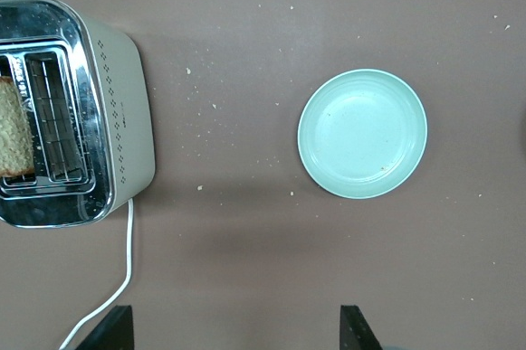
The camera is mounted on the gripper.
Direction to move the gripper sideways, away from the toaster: right.
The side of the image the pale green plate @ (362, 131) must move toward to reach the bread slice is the left.
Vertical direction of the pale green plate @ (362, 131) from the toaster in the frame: down
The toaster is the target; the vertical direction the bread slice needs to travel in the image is up.
